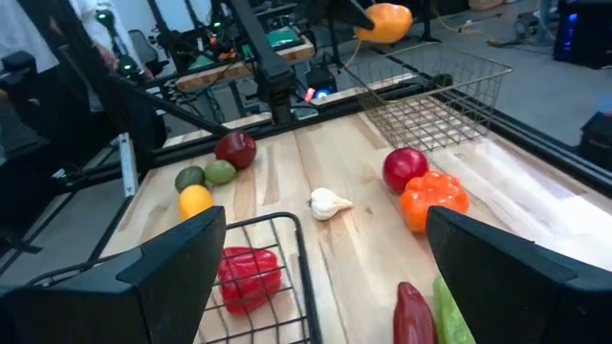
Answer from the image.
Q1. If this photo were flipped upside down, would the red chili at pixel (413, 319) appear above the garlic?
A1. yes

Q2. If a portrait-mode effect kept the foreground crisp and blurred the background, which of the red chili at pixel (413, 319) or the tomato at pixel (406, 165) would end up blurrier?
A2. the tomato

Q3. To blur out the tomato at pixel (406, 165) for privacy, which half of the image can stay sharp, right or left?
A3. left

